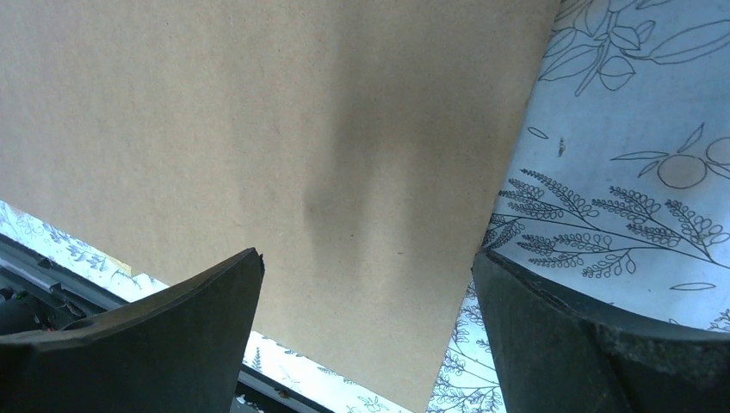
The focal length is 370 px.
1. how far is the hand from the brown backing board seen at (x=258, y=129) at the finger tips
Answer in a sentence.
The separation between the fingertips and the brown backing board seen at (x=258, y=129) measures 8.9 cm.
